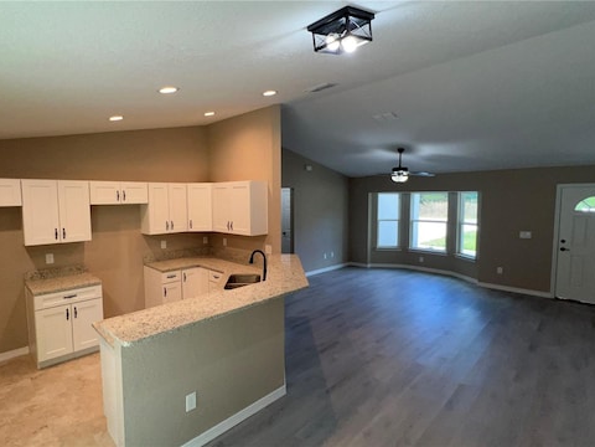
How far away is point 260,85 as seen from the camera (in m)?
3.08

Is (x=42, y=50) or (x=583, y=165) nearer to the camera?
(x=42, y=50)

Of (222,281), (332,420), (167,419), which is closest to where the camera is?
(167,419)

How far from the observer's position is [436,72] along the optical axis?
361 cm

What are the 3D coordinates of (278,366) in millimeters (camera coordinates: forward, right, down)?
(3222, -188, 1316)

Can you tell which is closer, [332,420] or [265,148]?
[332,420]

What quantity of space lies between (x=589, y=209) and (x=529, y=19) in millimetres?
5559

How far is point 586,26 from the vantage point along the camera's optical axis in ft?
9.02

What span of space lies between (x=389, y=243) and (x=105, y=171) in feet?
24.1

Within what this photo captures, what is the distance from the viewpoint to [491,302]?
656 centimetres

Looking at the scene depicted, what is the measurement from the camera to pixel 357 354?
4259mm

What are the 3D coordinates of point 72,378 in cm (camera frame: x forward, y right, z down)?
(343, -231, 158)

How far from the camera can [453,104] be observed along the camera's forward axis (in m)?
4.29

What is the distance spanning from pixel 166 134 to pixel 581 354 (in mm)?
6092

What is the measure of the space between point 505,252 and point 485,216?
0.81 metres

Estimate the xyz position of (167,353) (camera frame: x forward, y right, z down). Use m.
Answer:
(2.37, -0.90, 0.90)

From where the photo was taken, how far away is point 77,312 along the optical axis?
3.80 metres

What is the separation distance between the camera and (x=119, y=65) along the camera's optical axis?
6.01 ft

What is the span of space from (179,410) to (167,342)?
522 millimetres

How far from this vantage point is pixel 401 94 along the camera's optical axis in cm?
415

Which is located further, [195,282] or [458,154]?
[458,154]

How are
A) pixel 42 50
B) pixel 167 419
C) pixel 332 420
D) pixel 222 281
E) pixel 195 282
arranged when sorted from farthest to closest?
pixel 195 282 → pixel 222 281 → pixel 332 420 → pixel 167 419 → pixel 42 50

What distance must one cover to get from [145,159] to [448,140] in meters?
4.58
